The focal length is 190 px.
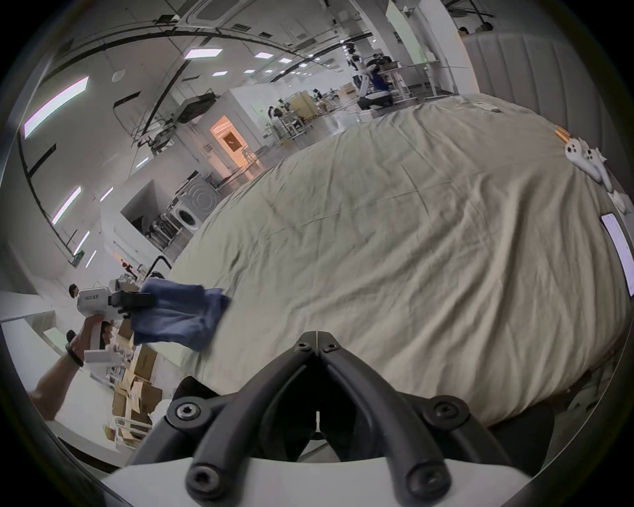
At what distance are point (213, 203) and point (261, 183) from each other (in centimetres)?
218.9

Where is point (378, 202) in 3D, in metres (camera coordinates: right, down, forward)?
(0.121, -0.101, 0.345)

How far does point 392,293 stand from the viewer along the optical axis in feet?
0.728

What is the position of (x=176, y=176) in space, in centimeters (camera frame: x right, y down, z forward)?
(-547.6, -301.0, 556.5)

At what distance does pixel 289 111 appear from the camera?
512.6 centimetres

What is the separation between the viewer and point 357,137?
0.681 meters

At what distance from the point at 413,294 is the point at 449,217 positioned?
0.464ft

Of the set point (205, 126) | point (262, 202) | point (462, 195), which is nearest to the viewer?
point (462, 195)

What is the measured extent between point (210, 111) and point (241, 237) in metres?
8.129

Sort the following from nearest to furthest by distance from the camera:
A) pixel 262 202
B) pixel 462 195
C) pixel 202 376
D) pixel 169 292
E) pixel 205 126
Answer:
1. pixel 462 195
2. pixel 202 376
3. pixel 169 292
4. pixel 262 202
5. pixel 205 126

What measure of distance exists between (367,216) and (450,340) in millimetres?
250

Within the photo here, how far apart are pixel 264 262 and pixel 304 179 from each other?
36.3 centimetres

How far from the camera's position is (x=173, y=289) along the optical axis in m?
0.335

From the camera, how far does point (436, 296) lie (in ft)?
0.617

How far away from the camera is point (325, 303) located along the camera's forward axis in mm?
264

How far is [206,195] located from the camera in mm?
2500

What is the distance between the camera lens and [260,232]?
52.2 cm

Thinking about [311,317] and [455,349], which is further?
[311,317]

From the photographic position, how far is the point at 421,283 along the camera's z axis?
20.8cm

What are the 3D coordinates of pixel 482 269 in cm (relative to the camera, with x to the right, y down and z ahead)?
(20.1, 2.0, 16.9)

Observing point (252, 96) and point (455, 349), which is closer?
point (455, 349)

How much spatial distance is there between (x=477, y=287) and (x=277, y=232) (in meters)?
0.428
